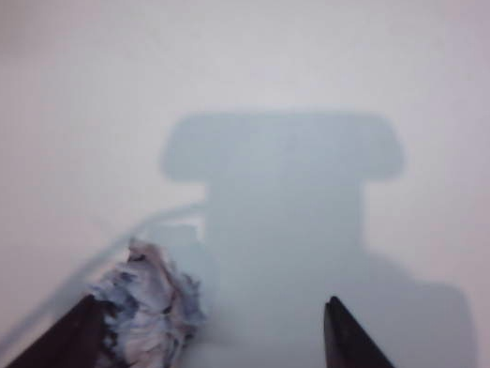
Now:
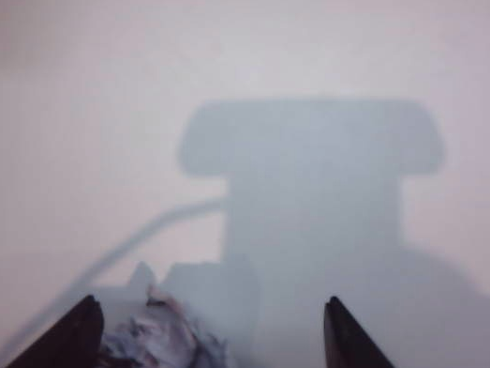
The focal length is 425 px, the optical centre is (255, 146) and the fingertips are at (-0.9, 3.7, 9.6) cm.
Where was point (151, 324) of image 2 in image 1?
[131, 272]
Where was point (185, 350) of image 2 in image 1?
[162, 295]
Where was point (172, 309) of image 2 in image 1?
[151, 263]
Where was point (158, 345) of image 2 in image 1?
[138, 289]
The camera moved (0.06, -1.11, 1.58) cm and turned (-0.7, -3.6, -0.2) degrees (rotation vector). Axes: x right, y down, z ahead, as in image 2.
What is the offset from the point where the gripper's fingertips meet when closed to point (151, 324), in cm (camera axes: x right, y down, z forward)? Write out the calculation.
Match in image 1: (131, 272)
Lens distortion: small
Without the rotation = (131, 272) rotated by (0.7, 3.6, 0.2) degrees = (159, 264)
Parallax in y = 264 - 324 = -60 px
Pixels from centre = 264 - 146 = 118 px
Depth = (focal length × move down - pixels from centre × move ahead) / parallax = (425 × (-1.11) - 118 × 1.58) / (-60) = (-471.75 - 186.44) / (-60) = -658.19 / (-60) = 11.0 cm
Right of the camera = (x - centre x) × depth / focal length = (151 - 255) × 11.0 / 425 = -2.7 cm
Down from the camera = (y - centre y) × depth / focal length = (324 - 146) × 11.0 / 425 = 4.6 cm
Offset = (right, down, depth) - fingertips = (-2.7, 4.6, 11.0) - (-0.9, 3.7, 9.6) = (-1.8, 0.9, 1.4) cm
Between the fingers? maybe
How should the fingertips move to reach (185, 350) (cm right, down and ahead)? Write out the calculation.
Match in image 1: (162, 295)
Lens distortion: small
Without the rotation = (162, 295) rotated by (0.7, 3.6, 0.2) degrees = (189, 287)
Parallax in y = 287 - 350 = -63 px
Pixels from centre = 287 - 146 = 141 px
Depth = (focal length × move down - pixels from centre × move ahead) / parallax = (425 × (-1.11) - 141 × 1.58) / (-63) = (-471.75 - 222.78) / (-63) = -694.53 / (-63) = 11.0 cm
Right of the camera = (x - centre x) × depth / focal length = (185 - 255) × 11.0 / 425 = -1.8 cm
Down from the camera = (y - centre y) × depth / focal length = (350 - 146) × 11.0 / 425 = 5.3 cm
Offset = (right, down, depth) - fingertips = (-1.8, 5.3, 11.0) - (-0.9, 3.7, 9.6) = (-0.9, 1.6, 1.4) cm
Between the fingers? no
